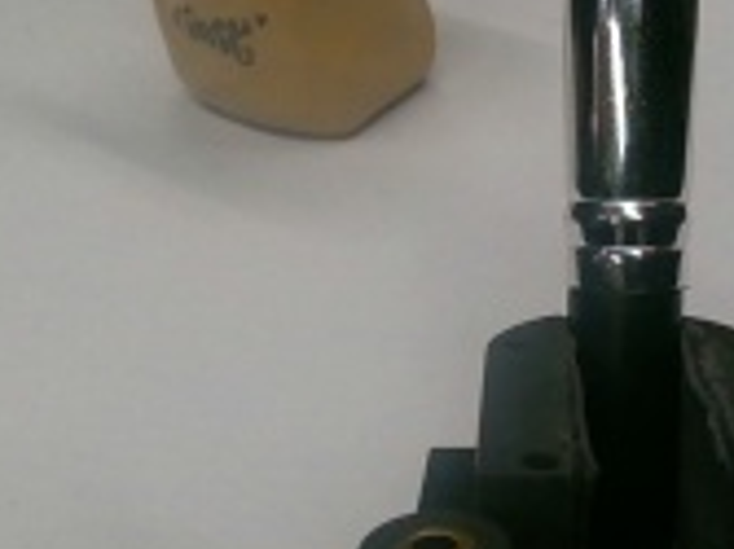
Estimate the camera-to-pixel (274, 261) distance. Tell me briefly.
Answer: Roughly 25.7 centimeters from the viewpoint.
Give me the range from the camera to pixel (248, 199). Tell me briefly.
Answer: The camera is 28.2 centimeters from pixel (248, 199).
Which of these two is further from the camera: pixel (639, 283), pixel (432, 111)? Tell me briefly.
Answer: Probably pixel (432, 111).
